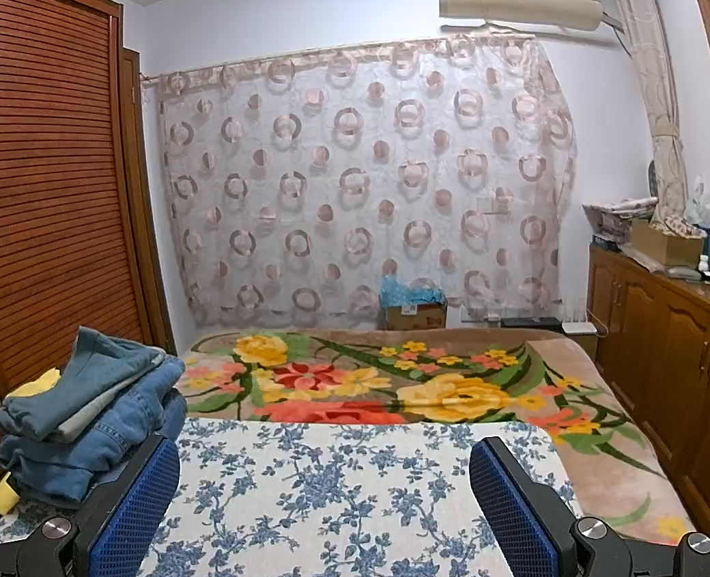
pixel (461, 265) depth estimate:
2.17m
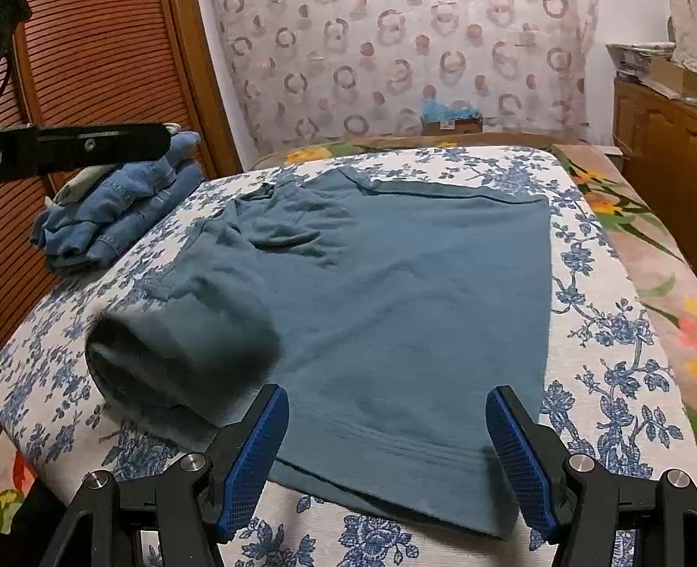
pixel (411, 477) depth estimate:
0.13m
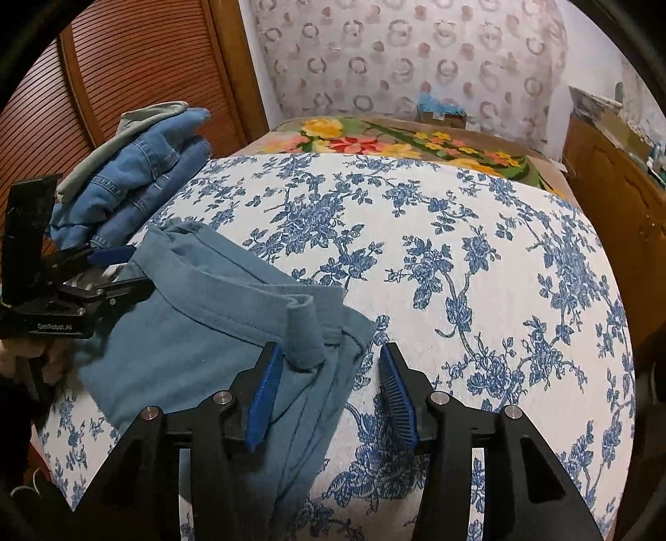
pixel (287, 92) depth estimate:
1.62m
